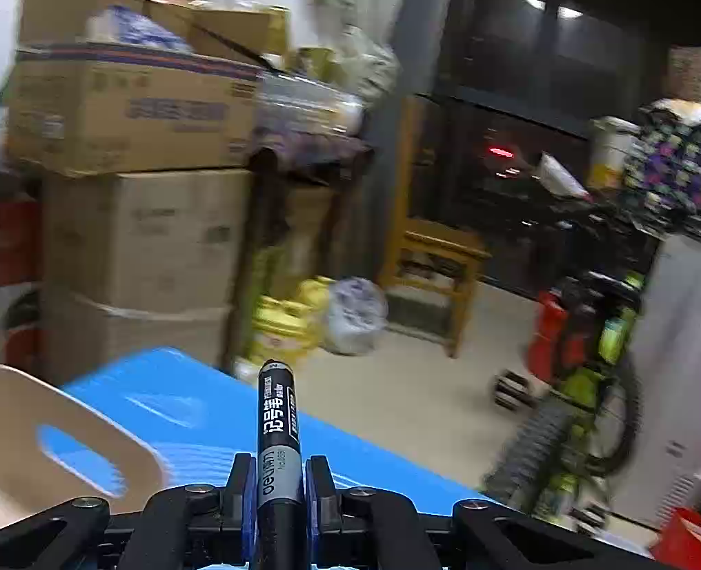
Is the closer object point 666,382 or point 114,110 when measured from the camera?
point 114,110

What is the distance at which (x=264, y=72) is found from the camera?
110.5cm

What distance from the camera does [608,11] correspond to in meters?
2.483

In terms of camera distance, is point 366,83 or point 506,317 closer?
point 366,83

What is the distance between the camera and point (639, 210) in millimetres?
1128

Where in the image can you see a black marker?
(277, 446)

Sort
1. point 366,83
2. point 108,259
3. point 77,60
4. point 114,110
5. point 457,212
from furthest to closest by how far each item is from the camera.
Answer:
1. point 457,212
2. point 366,83
3. point 108,259
4. point 114,110
5. point 77,60

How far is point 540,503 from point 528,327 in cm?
210.0

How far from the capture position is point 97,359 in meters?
0.947

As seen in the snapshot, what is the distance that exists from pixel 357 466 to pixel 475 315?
2.148m

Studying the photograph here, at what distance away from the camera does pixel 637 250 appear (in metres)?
1.125

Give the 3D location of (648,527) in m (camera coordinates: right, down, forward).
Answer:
(0.874, 0.639, 1.170)

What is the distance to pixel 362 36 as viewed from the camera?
5.569 feet

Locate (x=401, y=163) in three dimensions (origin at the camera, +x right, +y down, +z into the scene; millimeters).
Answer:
(195, -458, 1905)

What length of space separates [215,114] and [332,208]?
79.8cm

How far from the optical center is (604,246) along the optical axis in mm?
1178

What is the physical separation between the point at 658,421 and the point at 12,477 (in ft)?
4.580

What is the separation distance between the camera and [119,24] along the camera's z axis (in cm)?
80.6
